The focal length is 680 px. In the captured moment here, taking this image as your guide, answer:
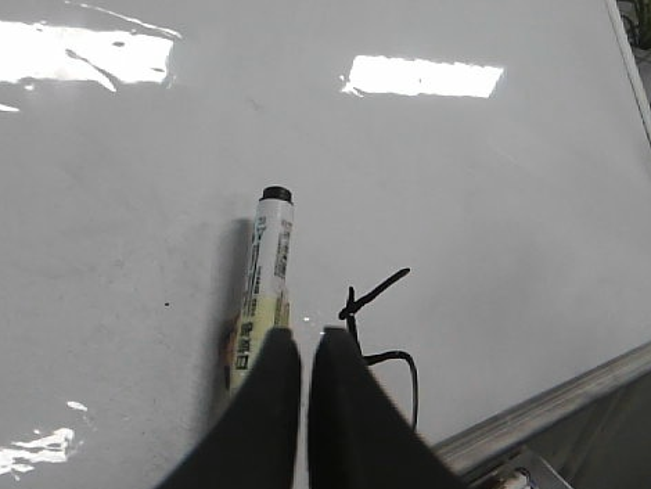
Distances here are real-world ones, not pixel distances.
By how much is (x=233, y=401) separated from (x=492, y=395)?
1.074 feet

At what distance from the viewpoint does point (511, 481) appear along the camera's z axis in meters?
0.600

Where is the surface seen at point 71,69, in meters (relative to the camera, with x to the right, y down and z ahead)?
(-0.098, -0.067, 0.256)

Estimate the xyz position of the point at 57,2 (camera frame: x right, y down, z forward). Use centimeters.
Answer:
(-10.4, -9.4, 25.6)

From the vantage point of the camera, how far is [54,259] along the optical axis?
24.1cm

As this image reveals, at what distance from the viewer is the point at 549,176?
486mm

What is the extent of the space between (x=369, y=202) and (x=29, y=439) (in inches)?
7.59

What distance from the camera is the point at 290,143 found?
1.066 feet

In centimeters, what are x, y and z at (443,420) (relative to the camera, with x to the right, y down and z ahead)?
(6.0, 8.9, 36.1)

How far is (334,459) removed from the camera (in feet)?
0.263

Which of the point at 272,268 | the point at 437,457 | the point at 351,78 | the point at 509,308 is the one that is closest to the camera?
the point at 437,457

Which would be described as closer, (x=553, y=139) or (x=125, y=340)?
(x=125, y=340)

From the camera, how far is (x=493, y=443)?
390mm

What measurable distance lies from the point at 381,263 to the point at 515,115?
188 mm

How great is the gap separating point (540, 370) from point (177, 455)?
0.255m

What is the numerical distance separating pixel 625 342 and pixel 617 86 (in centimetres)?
22.8

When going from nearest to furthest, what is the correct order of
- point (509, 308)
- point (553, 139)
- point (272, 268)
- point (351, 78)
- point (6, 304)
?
point (6, 304), point (272, 268), point (351, 78), point (509, 308), point (553, 139)

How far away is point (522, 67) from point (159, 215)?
329 millimetres

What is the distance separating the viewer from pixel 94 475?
0.238m

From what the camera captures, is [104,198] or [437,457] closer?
[437,457]

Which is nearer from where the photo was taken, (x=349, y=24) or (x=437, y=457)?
(x=437, y=457)

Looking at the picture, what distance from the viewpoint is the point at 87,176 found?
255mm

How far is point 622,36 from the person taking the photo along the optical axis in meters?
0.628
